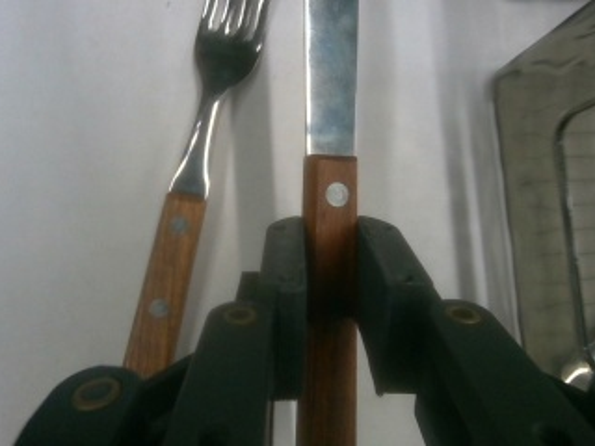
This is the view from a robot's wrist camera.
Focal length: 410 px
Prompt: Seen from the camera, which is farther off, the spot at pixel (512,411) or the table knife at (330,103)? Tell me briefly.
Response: The table knife at (330,103), by depth.

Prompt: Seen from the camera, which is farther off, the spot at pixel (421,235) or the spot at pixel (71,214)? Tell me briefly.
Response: The spot at pixel (421,235), by depth.

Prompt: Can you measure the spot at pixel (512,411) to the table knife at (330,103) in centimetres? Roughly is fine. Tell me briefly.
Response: Just about 7 centimeters.

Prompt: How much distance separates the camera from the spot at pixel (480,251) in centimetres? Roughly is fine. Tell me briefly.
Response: 16 centimeters, roughly.

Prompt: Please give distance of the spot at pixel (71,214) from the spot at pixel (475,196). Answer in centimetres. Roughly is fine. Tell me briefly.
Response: About 15 centimeters apart.

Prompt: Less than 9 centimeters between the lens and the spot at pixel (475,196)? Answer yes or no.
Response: no

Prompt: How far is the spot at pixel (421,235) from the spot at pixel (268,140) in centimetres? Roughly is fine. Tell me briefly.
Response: About 7 centimeters apart.

